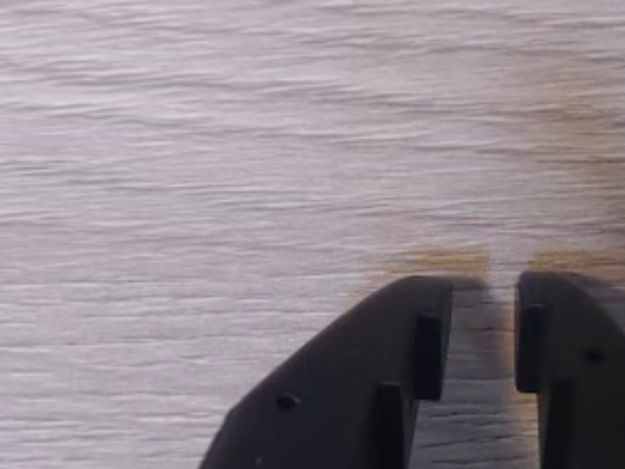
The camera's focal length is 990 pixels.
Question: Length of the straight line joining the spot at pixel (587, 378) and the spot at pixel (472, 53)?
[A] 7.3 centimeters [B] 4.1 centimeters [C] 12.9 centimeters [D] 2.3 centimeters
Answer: B

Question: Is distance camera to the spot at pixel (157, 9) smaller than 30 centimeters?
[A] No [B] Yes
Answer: B

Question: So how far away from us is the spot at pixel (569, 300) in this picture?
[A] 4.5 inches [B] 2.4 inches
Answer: A

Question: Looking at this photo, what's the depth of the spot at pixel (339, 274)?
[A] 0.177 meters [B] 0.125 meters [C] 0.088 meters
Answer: B

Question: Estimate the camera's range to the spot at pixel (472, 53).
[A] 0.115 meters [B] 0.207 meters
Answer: A

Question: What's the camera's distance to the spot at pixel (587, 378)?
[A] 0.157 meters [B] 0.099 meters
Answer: B

